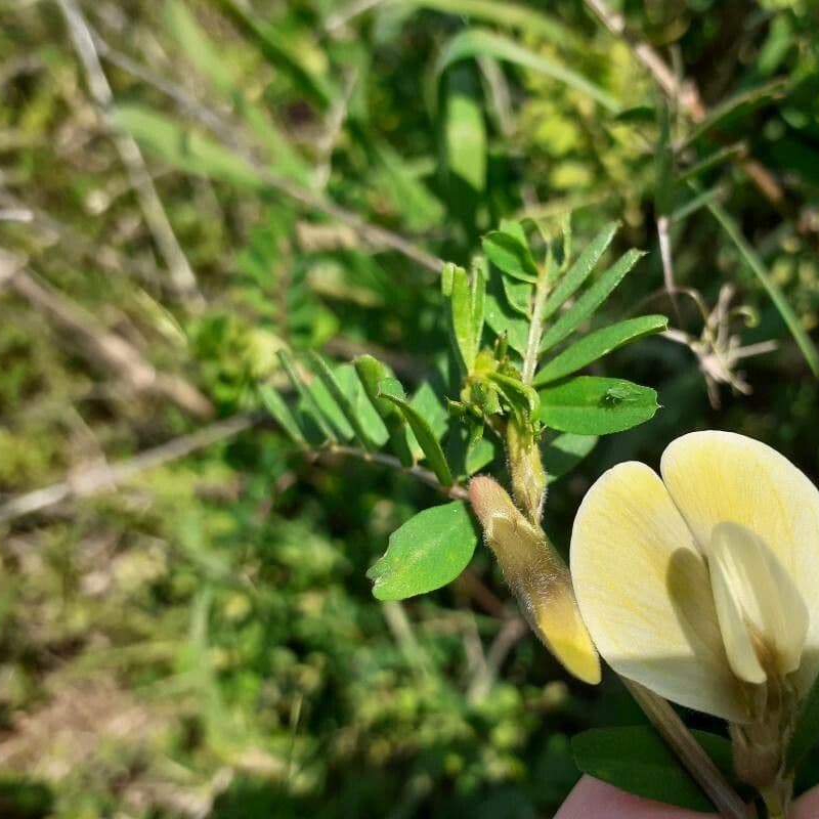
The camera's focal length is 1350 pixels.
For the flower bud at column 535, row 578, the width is 0.5cm.
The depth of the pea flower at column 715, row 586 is 10.7cm.
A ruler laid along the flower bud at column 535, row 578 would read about 2.0cm.
